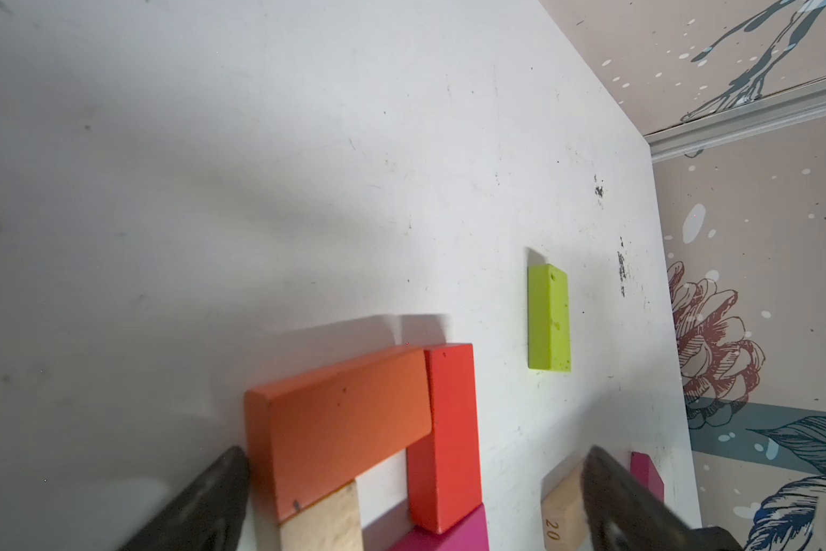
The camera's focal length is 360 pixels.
1. Within 5 cm, is the end effector aimed at the orange block at (x=329, y=421)? Return a boolean.
true
2. what in-plane offset gets the end effector aligned with the short tan block at (x=565, y=526) in the wrist cam view
8.6 cm right, then 12.8 cm down
3. How far does the hand need to go straight ahead to be even with the short tan block at (x=565, y=526)?
approx. 5.4 cm
4. What is the depth gap between the gripper fingertips and the orange block at (x=329, y=421), along the approach direction only?
approx. 1.0 cm
